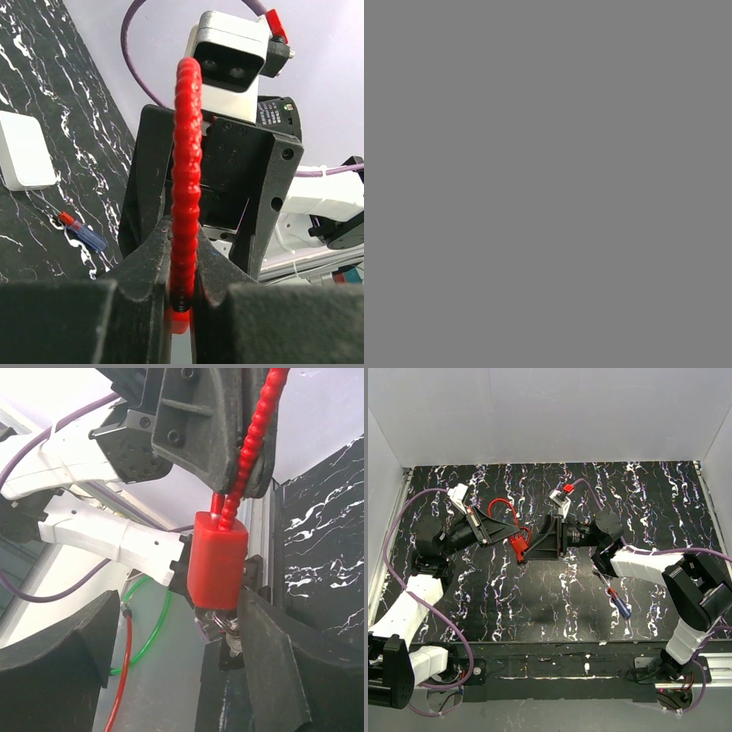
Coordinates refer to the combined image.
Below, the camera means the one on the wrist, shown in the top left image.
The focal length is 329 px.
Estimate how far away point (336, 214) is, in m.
0.44
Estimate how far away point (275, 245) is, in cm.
54.4
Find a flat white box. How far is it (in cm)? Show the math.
Pixel: (21, 150)
Edge pixels: (12, 113), (33, 190)
Apparent size = √((33 - 12)² + (190 - 113)²) = 80 px
Physical size ≈ 10.7 cm
Depth = focal length × physical size / apparent size = 329 × 10.7 / 80 = 44.0 cm
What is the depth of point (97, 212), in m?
0.58
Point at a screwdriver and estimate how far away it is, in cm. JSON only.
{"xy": [82, 231], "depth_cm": 50.6}
